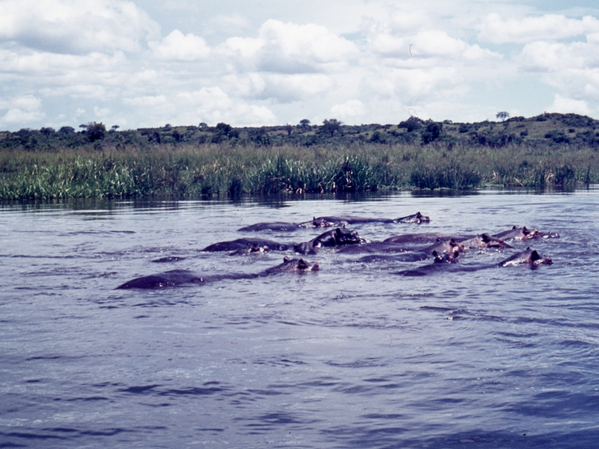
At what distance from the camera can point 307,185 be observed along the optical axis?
32.2m

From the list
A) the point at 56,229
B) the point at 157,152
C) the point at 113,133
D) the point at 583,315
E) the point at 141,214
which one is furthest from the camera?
the point at 113,133

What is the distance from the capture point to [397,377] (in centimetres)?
556

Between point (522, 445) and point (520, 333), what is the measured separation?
2717 mm

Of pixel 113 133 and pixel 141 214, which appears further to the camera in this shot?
pixel 113 133

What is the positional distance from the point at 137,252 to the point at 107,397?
816 cm

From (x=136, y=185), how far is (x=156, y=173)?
1003 millimetres

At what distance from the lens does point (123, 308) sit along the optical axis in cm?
835

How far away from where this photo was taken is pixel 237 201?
27.7 metres

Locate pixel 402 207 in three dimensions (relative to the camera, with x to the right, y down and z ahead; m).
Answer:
(3.34, -0.55, 23.40)

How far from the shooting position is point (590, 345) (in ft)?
20.9

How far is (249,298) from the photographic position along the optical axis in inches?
351

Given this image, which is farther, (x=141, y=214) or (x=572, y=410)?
(x=141, y=214)

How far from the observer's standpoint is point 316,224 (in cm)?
1725

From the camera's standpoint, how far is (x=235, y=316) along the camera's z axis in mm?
7869

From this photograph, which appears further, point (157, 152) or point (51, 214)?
point (157, 152)

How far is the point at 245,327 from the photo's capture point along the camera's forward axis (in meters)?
7.36

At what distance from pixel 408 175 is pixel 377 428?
31221 mm

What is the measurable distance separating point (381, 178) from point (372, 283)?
975 inches

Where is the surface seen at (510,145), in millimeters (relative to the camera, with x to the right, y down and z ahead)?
(14400, -5368, 49080)

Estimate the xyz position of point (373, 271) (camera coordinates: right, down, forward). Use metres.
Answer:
(1.11, 0.71, 10.89)

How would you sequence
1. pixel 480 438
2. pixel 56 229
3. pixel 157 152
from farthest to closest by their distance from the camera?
1. pixel 157 152
2. pixel 56 229
3. pixel 480 438

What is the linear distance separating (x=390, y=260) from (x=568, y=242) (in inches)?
168
